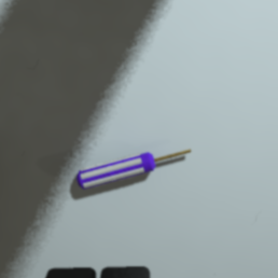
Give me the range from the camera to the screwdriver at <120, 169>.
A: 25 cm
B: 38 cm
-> B
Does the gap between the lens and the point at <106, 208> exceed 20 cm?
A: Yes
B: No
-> A
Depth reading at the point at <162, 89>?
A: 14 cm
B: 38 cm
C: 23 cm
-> B
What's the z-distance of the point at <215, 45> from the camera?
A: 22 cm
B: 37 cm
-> B
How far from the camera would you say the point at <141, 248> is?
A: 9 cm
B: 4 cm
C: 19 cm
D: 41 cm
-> D
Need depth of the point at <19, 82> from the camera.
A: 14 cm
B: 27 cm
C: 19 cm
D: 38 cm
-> D
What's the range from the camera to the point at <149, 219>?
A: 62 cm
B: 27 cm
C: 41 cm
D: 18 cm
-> C
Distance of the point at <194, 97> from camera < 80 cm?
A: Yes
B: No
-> A
